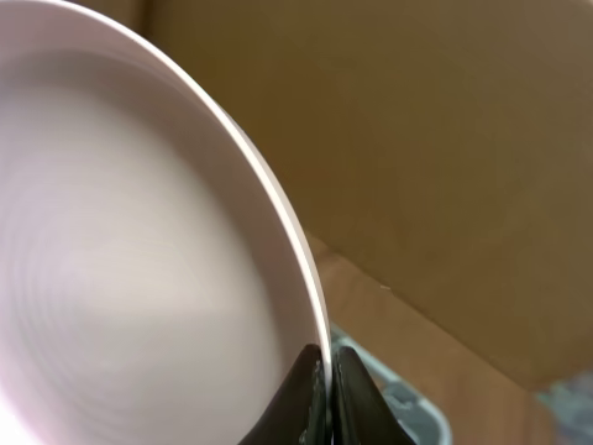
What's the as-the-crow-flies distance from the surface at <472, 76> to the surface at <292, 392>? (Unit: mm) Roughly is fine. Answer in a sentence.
distance from the surface at <472, 76> to the surface at <292, 392> is roughly 424 mm
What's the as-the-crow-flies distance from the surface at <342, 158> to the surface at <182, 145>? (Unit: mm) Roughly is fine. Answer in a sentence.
distance from the surface at <342, 158> to the surface at <182, 145> is roughly 411 mm
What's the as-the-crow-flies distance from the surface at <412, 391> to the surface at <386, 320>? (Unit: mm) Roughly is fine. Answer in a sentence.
distance from the surface at <412, 391> to the surface at <386, 320> is roughly 188 mm
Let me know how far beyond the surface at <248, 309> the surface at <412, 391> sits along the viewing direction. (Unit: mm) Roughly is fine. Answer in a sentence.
The depth offset of the surface at <412, 391> relative to the surface at <248, 309> is 237 mm.
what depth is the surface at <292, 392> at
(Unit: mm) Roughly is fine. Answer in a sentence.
The camera sees the surface at <292, 392> at a depth of 70 mm.
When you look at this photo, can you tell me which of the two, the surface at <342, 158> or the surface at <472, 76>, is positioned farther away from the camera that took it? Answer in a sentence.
Of the pair the surface at <342, 158> and the surface at <472, 76>, the one farther out is the surface at <342, 158>.
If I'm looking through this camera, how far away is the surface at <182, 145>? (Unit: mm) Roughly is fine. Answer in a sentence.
The z-distance from the camera to the surface at <182, 145> is 135 mm.
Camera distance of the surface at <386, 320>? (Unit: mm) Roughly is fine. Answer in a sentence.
From the viewpoint of this photo, the surface at <386, 320> is 558 mm away.
